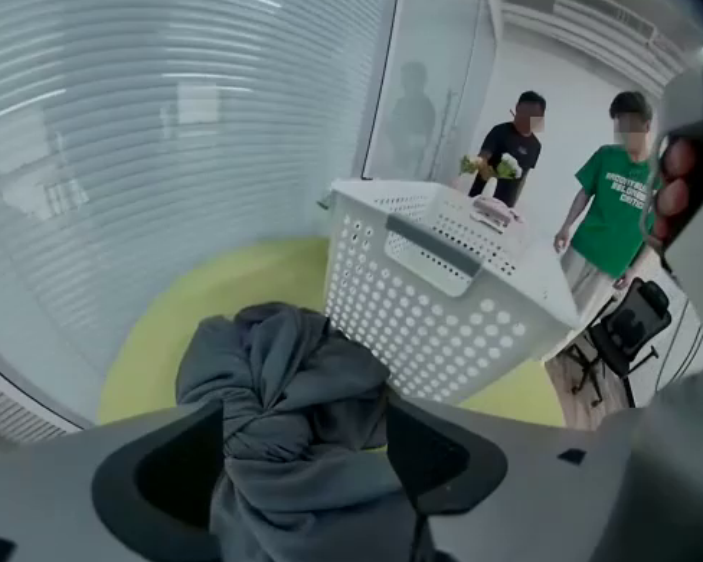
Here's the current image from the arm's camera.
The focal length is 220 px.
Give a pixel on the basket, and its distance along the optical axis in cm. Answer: x=454, y=327, 21.0 centimeters
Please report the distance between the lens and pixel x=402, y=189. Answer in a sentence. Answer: Pixel x=402, y=189 sits about 36.2 centimeters away.
